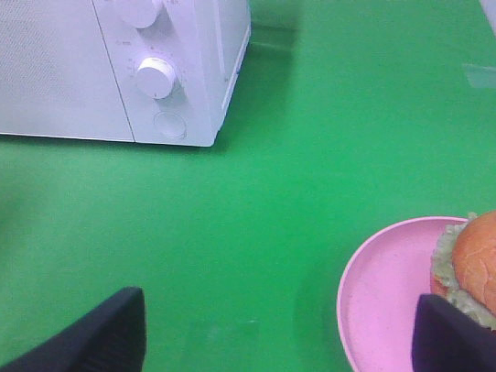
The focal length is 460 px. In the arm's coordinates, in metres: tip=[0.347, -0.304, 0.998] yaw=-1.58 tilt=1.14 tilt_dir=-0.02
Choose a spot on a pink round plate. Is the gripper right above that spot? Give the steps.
Pink round plate: pixel (386, 275)
Where the gripper would land: below the picture
Error right in the picture ≈ 0.103 m
Error up in the picture ≈ 0.180 m
Picture right, in the arm's axes = (cos(yaw), sin(yaw)) = (cos(-1.58), sin(-1.58)) = (-0.009, -1.000)
Picture up, in the arm's axes = (-sin(yaw), cos(yaw)) = (1.000, -0.009)
Move = error right · picture right + error up · picture up = 0.103 · (-0.009, -1.000) + 0.180 · (1.000, -0.009) = (0.179, -0.105) m
Target = tip + move = (0.347, -0.304) + (0.179, -0.105) = (0.526, -0.409) m
Length of the move = √(0.179² + (-0.105)²) = 0.208 m
Lined up (within 0.02 m)? 0.208 ≥ 0.02, so no
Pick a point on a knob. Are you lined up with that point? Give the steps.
Knob: pixel (140, 14)
Where the gripper would land: below the picture
Error right in the picture ≈ -0.116 m
Error up in the picture ≈ 0.334 m
Picture right, in the arm's axes = (cos(yaw), sin(yaw)) = (cos(-1.58), sin(-1.58)) = (-0.009, -1.000)
Picture up, in the arm's axes = (-sin(yaw), cos(yaw)) = (1.000, -0.009)
Move = error right · picture right + error up · picture up = -0.116 · (-0.009, -1.000) + 0.334 · (1.000, -0.009) = (0.335, 0.113) m
Target = tip + move = (0.347, -0.304) + (0.335, 0.113) = (0.682, -0.191) m
Length of the move = √(0.335² + 0.113²) = 0.354 m
Lined up (within 0.02 m)? 0.354 ≥ 0.02, so no
